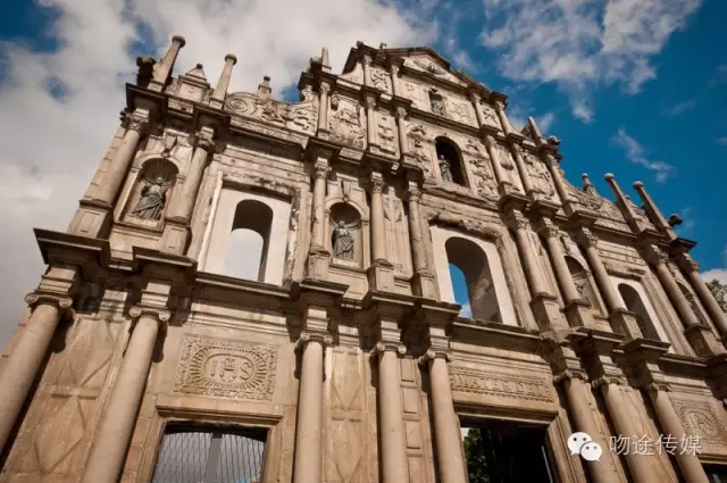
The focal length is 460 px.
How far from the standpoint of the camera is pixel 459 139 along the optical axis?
46.3ft

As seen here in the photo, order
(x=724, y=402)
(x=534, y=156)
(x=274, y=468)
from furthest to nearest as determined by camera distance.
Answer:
(x=534, y=156), (x=724, y=402), (x=274, y=468)

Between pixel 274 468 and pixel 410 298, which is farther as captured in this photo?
pixel 410 298

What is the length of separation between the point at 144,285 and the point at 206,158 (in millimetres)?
3336

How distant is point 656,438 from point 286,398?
7.26m

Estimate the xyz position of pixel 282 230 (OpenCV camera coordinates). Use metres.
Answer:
(-1.64, -0.23, 9.23)

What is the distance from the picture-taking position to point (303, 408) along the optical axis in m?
6.38

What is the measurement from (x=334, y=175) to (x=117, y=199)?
14.7ft

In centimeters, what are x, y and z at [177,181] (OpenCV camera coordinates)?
(-357, -116, 876)

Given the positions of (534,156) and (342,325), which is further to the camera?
(534,156)

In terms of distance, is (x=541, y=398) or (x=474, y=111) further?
(x=474, y=111)

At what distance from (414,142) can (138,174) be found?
287 inches

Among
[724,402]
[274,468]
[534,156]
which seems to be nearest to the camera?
[274,468]

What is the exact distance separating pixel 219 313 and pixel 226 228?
2.13m

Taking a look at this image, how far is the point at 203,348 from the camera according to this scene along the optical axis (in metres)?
6.82

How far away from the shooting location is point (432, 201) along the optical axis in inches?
441

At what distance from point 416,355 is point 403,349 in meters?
0.46

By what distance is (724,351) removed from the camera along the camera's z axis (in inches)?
442

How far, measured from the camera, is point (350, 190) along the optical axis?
1038 centimetres

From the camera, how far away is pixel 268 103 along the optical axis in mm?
11500

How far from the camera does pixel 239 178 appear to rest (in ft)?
31.2

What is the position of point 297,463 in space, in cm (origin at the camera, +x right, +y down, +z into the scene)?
(-86, 288, 594)

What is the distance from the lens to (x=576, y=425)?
8156 mm
